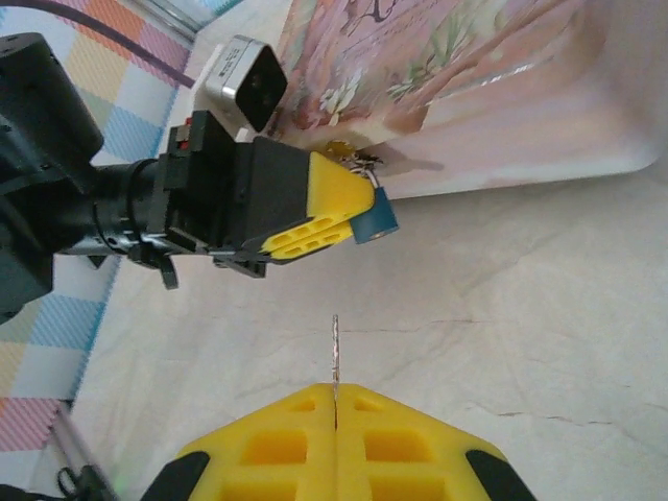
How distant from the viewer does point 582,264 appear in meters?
0.209

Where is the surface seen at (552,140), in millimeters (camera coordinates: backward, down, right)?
(-167, -46, 91)

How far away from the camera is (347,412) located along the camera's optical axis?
76mm

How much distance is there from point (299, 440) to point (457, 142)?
0.527ft

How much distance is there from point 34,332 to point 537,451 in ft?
2.492

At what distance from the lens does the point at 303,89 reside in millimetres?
256

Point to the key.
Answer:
[335,350]

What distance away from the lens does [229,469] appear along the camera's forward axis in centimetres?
6.0

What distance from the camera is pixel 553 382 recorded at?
0.667 ft

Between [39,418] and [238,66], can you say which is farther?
[39,418]

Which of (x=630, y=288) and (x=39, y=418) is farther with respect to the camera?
(x=39, y=418)

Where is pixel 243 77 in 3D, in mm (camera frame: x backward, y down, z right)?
(-225, -96, -47)

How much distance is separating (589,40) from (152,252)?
224 millimetres

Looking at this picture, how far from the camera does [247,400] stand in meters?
0.360

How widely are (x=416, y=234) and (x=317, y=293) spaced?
0.099 metres

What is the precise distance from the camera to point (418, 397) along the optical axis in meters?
0.251

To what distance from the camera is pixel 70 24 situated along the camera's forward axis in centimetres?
68.2

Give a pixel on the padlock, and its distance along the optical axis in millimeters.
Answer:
[383, 218], 215 millimeters

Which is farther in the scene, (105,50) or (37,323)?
(105,50)
